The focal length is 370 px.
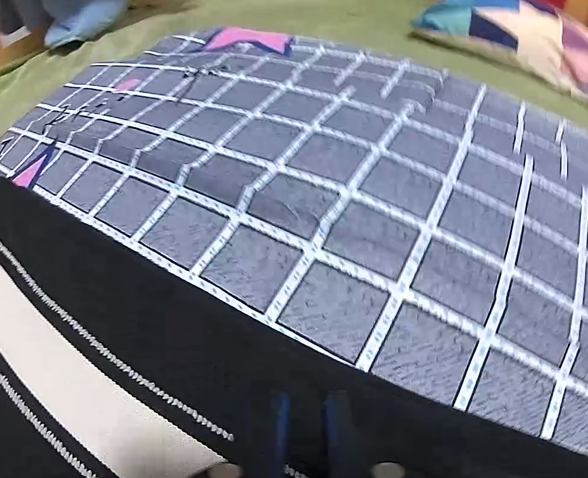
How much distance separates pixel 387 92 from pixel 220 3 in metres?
0.540

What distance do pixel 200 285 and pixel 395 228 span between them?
0.295ft

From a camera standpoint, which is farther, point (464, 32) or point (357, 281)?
point (464, 32)

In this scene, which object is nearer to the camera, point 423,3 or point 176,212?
point 176,212

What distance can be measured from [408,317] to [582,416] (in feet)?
0.296

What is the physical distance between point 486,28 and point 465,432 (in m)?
0.511

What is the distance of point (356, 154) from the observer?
0.197 meters

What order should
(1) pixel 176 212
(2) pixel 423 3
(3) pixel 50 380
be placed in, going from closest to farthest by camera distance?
(3) pixel 50 380
(1) pixel 176 212
(2) pixel 423 3

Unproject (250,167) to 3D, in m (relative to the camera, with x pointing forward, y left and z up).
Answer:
(0.195, 0.023, 0.039)

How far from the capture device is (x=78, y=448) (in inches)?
3.72

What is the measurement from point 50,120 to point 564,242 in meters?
0.391

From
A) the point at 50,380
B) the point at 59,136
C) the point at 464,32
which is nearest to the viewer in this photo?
the point at 50,380

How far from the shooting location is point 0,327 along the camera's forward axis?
126mm

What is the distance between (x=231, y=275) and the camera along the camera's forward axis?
15.5cm

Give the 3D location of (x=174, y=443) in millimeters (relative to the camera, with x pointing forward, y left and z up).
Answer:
(98, 39, -62)

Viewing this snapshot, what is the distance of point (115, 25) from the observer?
21.19 inches

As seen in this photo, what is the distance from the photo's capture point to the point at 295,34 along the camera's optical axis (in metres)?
0.427

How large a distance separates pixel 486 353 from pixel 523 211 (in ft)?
0.298

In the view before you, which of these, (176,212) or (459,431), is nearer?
(459,431)

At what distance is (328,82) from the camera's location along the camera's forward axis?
28.1cm

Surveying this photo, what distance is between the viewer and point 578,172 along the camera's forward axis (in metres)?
0.221

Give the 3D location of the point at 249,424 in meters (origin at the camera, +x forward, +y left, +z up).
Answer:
(0.089, 0.012, -0.049)

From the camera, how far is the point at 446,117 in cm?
25.0
